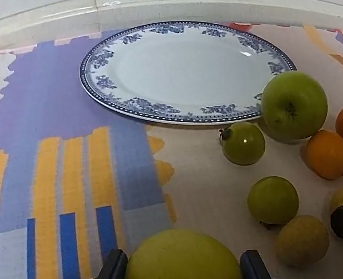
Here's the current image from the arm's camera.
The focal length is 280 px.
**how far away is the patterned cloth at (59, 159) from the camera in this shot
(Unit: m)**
0.192

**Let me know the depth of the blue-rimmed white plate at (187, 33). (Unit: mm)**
344

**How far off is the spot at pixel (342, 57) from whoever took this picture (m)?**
0.350

